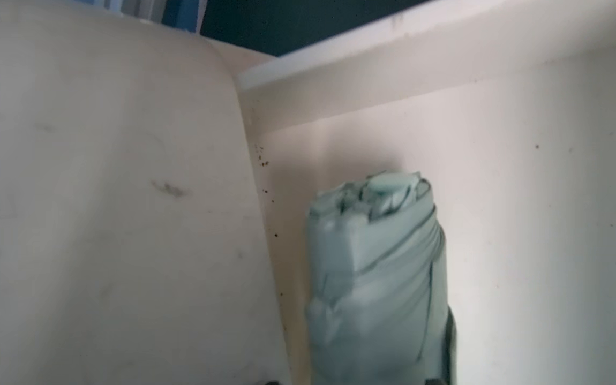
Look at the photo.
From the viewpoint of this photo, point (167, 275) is 0.083 meters away.
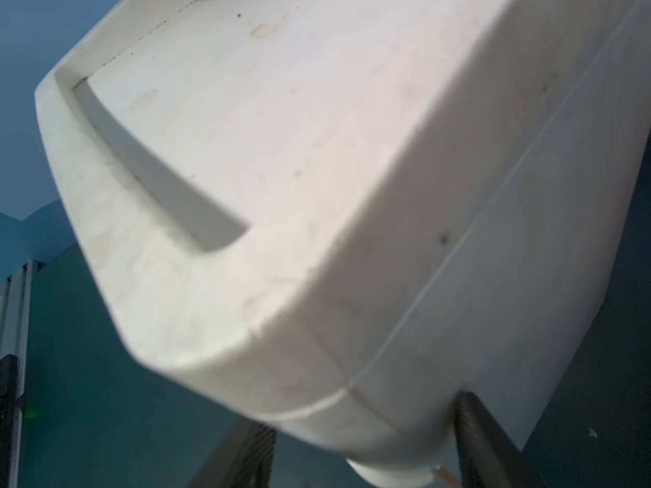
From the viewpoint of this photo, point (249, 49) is 0.133 meters away.
